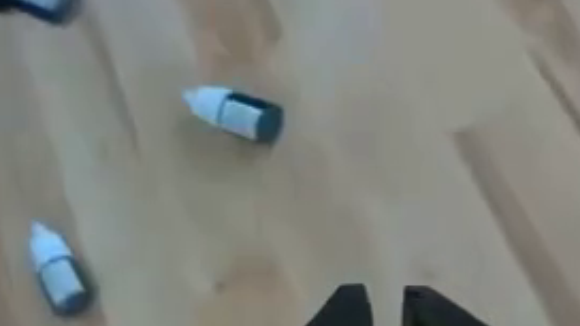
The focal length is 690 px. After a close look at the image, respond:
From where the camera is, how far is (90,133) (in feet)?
1.169

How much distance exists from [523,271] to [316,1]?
154 mm

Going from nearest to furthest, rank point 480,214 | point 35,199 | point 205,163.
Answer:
point 480,214, point 205,163, point 35,199

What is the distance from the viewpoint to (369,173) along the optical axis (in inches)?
11.44

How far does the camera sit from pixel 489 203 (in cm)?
26.7

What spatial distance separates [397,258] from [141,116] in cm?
14.8

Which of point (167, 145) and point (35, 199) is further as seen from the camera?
point (35, 199)

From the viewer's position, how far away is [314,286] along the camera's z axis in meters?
0.286

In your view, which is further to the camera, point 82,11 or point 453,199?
point 82,11

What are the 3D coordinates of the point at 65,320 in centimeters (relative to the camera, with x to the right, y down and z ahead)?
(-10.6, 7.5, 33.1)

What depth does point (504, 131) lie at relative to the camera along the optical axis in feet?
0.897

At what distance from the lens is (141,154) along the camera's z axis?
1.115ft

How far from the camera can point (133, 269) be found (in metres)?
0.324

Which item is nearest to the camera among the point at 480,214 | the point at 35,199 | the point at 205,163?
the point at 480,214

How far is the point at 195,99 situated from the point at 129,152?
0.162ft

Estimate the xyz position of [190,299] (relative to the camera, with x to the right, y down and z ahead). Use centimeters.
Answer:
(-4.4, 6.0, 30.7)

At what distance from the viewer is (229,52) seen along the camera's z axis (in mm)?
337

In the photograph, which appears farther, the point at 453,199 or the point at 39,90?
the point at 39,90

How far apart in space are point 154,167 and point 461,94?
0.482 ft

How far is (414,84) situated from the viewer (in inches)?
11.59

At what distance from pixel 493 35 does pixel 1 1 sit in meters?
0.212

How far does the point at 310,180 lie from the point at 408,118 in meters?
0.049

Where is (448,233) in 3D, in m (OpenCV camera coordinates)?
(0.063, 0.028, 0.270)
